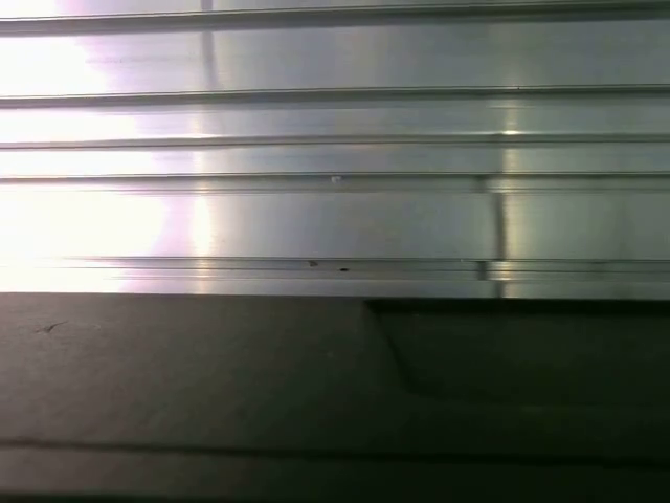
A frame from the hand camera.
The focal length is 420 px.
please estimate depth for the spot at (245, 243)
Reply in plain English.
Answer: The camera is 225 millimeters from the spot at (245, 243).
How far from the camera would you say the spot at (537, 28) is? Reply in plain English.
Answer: It's 191 millimeters away.
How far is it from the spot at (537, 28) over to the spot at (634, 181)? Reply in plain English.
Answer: roughly 91 millimeters
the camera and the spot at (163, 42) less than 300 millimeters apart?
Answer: Yes
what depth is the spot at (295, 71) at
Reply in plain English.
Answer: 198 millimeters from the camera.
